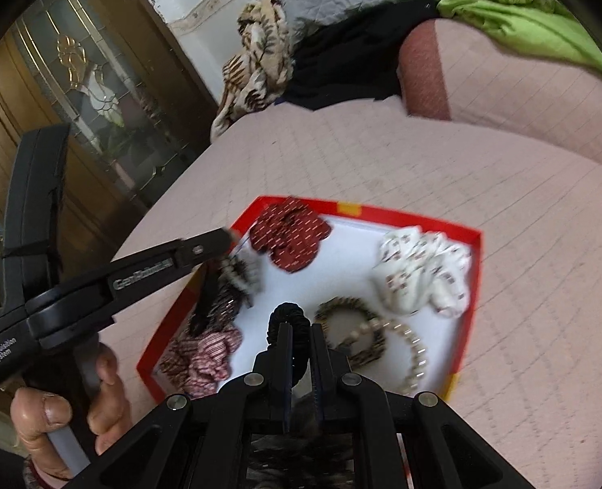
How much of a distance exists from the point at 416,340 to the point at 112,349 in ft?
1.361

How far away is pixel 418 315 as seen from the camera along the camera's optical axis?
0.174 m

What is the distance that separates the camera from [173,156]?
915 mm

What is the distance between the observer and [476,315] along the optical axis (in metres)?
0.161

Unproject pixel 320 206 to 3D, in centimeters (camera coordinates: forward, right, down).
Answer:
(27.2, 2.2, -4.2)

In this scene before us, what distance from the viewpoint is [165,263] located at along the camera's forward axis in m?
0.102

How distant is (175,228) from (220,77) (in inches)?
35.35

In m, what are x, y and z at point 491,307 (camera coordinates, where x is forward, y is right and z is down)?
(0.158, 0.159, 0.048)

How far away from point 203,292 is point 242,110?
2.172 feet

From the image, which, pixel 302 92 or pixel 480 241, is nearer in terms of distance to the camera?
pixel 480 241

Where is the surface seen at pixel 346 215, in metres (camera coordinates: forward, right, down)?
(0.260, 0.048, -0.031)

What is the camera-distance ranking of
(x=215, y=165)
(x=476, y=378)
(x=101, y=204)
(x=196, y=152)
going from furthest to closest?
(x=196, y=152), (x=101, y=204), (x=215, y=165), (x=476, y=378)

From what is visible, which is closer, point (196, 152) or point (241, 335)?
point (241, 335)

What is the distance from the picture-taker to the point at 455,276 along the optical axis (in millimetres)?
142

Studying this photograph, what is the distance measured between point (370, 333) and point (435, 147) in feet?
0.984

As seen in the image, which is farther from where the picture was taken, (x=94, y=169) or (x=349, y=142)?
(x=94, y=169)

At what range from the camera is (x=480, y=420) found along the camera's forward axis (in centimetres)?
10.7

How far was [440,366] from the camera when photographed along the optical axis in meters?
0.143

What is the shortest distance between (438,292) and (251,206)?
0.782 ft

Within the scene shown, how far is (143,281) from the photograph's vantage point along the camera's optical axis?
87 mm

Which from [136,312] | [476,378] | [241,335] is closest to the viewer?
[476,378]

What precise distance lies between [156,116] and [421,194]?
3.335ft

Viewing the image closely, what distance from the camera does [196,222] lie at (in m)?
0.405
